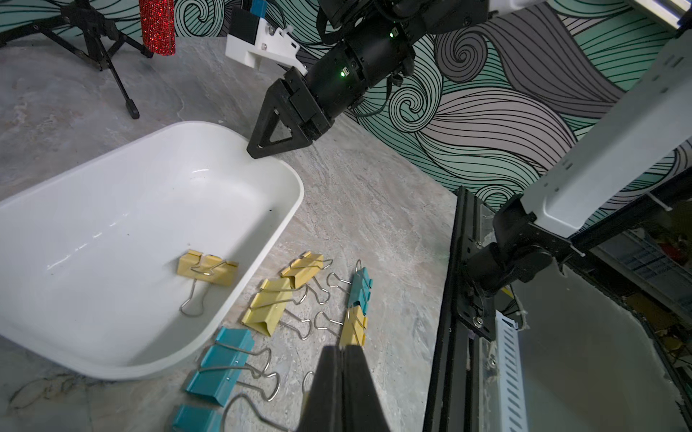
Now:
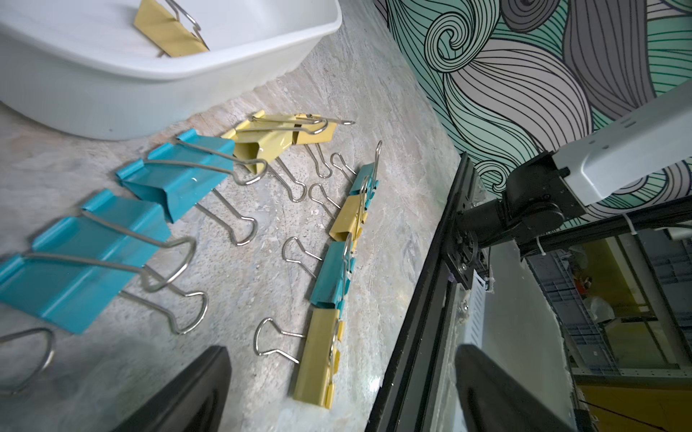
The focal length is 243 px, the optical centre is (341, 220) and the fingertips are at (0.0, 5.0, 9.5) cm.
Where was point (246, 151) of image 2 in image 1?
[259, 325]
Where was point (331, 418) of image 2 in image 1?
out of view
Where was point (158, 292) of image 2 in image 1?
out of view
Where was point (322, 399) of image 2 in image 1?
out of view
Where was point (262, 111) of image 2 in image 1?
[266, 278]
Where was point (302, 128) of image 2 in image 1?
[296, 281]
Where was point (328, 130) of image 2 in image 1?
[318, 264]
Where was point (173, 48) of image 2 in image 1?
[203, 276]
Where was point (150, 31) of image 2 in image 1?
[187, 272]
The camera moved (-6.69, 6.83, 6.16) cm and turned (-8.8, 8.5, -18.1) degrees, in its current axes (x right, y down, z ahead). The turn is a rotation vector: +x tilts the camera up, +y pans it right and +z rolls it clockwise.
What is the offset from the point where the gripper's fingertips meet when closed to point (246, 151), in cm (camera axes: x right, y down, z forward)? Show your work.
In image 1: (259, 325)
Lens distortion: small, but non-square pixels can throw off triangulation
Depth ~ 16.2 cm
Right of the camera ~ -6.4 cm
Down from the camera ~ -4.3 cm
From the fingertips = (right, down, depth) - fingertips = (-6.4, -4.3, 16.2) - (0.0, 5.0, 9.5) = (-6.4, -9.3, 6.7) cm
Between the fingers? no
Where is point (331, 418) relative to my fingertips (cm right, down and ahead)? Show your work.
In image 1: out of view, so can't triangulate
Depth ~ 15.6 cm
Right of the camera ~ -0.6 cm
Down from the camera ~ 12.0 cm
From the fingertips = (right, down, depth) - fingertips = (-0.6, 12.0, 15.6) - (0.0, 5.0, 9.5) = (-0.6, 7.0, 6.1) cm
Between the fingers? no
